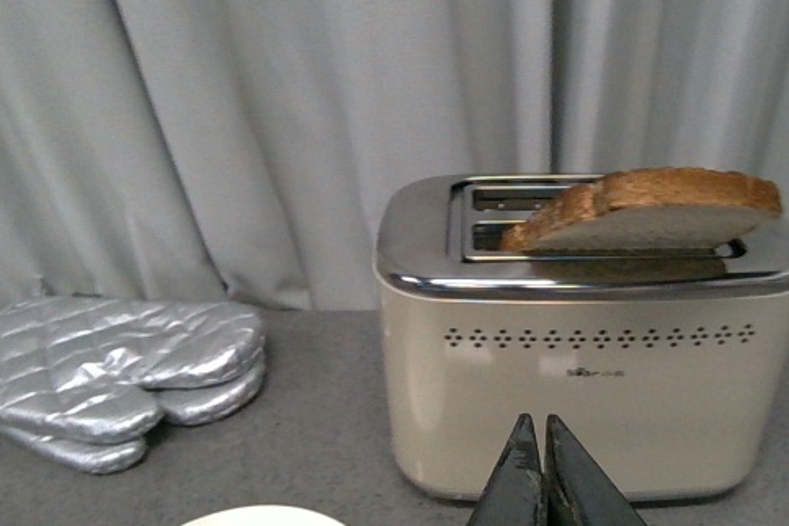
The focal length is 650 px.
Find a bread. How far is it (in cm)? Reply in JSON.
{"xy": [642, 208], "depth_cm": 27.4}
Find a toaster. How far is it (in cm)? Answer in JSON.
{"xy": [654, 350], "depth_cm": 35.6}
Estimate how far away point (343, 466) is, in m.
0.47
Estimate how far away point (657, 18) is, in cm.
56.3
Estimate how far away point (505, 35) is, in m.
0.53
